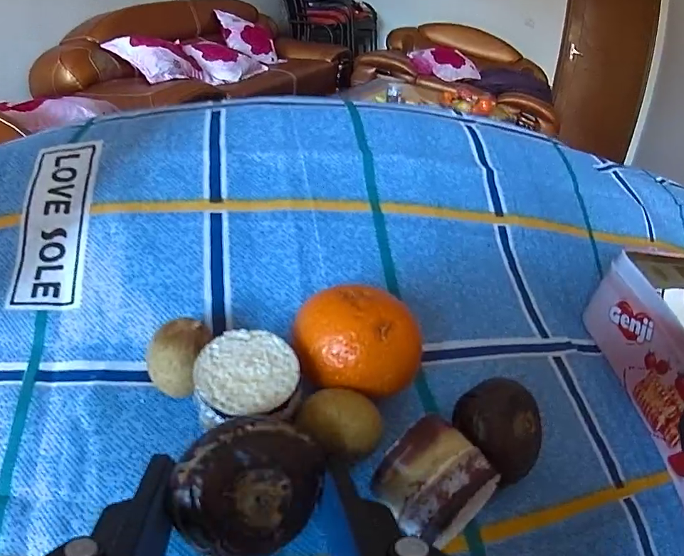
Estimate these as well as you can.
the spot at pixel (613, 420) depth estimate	169 millimeters
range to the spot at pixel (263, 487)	94 millimeters
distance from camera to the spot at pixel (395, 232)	216 millimeters
